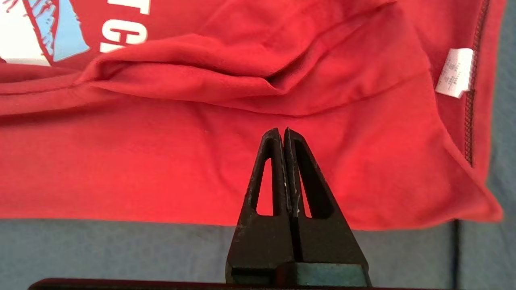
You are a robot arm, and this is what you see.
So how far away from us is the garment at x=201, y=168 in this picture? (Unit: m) Around 0.153 metres.
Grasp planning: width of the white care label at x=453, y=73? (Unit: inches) Around 0.7 inches.
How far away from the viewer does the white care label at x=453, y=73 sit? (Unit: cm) Around 15.5 centimetres.
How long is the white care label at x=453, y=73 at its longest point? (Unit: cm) Around 2.9 centimetres.
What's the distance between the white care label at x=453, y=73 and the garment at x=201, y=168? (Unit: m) Around 0.162 metres.
